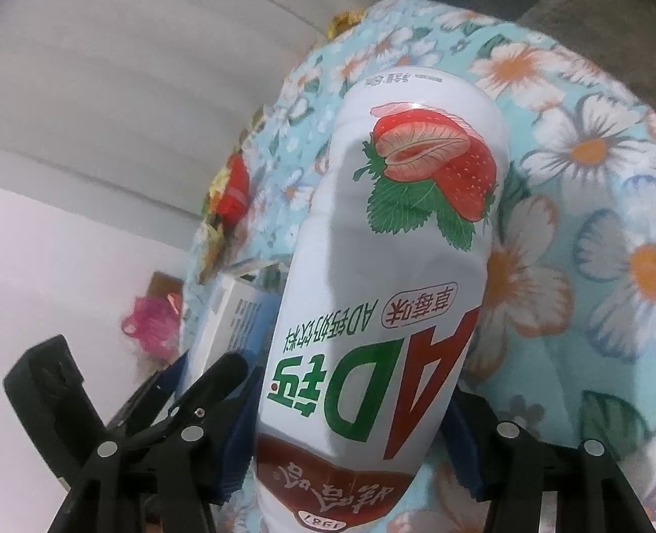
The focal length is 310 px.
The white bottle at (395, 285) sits 7.6 cm from the camera.
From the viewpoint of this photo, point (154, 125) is 95.0 cm away.
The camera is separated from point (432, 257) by 7.7 cm.
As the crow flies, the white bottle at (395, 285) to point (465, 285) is 2.1 cm.
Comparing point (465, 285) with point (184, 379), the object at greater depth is point (184, 379).
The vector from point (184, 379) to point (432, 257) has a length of 24.3 cm.
